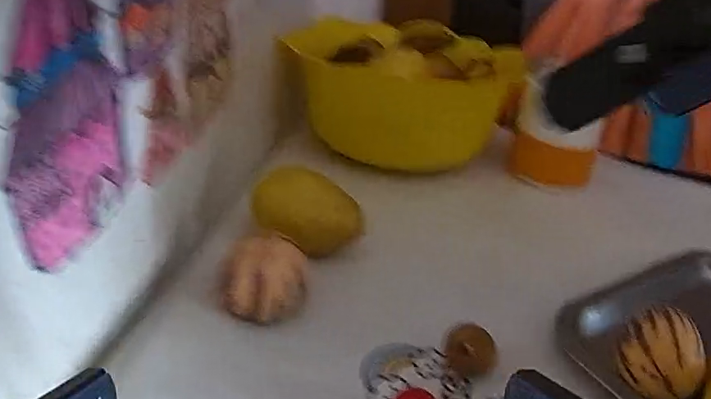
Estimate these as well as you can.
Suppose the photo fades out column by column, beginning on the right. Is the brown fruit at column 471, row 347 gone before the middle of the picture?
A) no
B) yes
B

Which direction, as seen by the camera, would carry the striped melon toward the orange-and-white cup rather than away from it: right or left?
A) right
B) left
A

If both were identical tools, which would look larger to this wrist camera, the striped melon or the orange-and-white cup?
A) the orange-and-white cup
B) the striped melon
B

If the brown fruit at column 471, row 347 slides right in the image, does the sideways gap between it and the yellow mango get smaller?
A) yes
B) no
B

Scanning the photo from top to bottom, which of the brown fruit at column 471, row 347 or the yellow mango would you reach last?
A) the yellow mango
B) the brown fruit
B

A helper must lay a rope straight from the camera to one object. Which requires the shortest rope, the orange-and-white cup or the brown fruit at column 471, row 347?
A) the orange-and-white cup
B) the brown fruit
B

